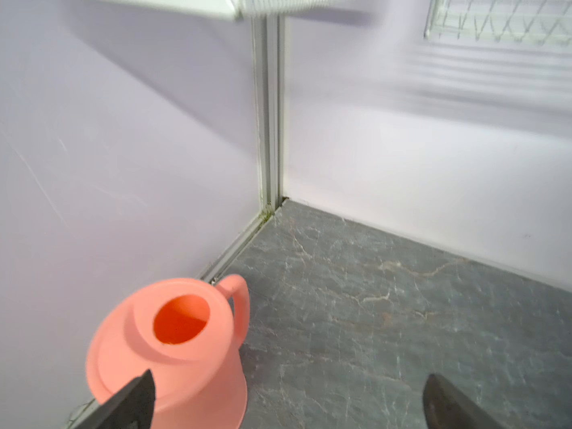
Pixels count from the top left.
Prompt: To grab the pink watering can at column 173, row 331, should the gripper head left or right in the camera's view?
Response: Left.

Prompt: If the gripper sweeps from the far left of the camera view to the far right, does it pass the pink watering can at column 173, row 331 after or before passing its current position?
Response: Before.

